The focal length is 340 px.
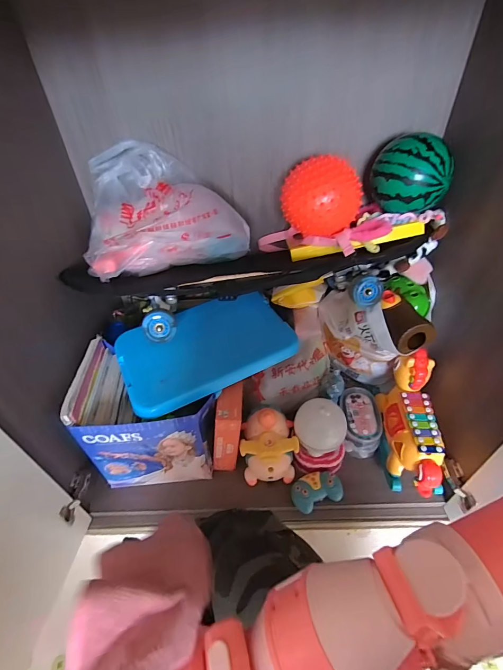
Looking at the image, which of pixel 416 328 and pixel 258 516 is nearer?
pixel 258 516

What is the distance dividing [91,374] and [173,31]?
681 mm

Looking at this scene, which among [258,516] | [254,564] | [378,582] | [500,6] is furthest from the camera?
[500,6]

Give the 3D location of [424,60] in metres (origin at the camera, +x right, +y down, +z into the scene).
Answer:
(0.330, -0.522, 0.639)

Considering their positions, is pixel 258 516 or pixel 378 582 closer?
pixel 378 582

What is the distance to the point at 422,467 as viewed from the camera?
666 millimetres

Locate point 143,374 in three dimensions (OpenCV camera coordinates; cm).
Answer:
(-22.9, 8.4, 71.4)

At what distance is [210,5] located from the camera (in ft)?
1.96

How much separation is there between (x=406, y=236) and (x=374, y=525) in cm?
63.8

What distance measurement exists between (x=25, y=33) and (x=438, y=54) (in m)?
0.75

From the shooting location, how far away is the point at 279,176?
2.538 ft

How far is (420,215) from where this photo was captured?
0.69 metres

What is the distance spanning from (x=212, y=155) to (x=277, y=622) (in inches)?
31.38

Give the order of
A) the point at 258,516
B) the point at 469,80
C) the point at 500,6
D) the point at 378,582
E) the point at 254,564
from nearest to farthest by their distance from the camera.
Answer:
1. the point at 378,582
2. the point at 254,564
3. the point at 258,516
4. the point at 500,6
5. the point at 469,80

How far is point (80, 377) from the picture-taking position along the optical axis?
688mm

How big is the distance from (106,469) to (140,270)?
44.7 centimetres

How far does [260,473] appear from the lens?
2.504ft

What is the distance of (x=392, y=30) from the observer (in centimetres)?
61.1

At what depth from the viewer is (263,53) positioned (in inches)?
25.10

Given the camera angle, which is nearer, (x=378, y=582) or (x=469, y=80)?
(x=378, y=582)

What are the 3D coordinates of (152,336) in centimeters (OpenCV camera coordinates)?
(-19.7, 0.4, 67.1)

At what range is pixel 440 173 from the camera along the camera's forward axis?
63.4 centimetres

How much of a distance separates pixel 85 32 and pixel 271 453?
87.8cm
